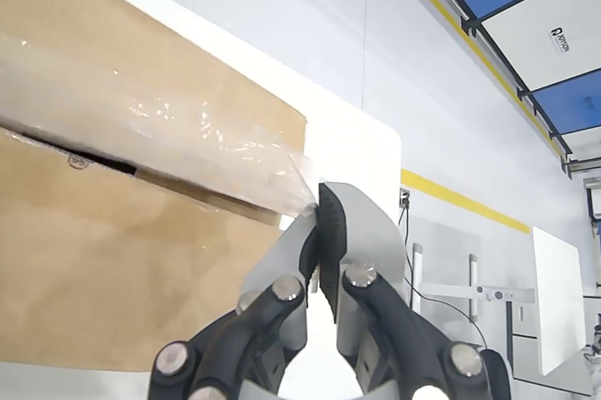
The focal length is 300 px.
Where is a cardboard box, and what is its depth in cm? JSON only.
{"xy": [70, 262], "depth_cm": 16.3}
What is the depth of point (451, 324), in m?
1.848
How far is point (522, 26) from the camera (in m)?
2.600
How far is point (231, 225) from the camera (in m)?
0.211
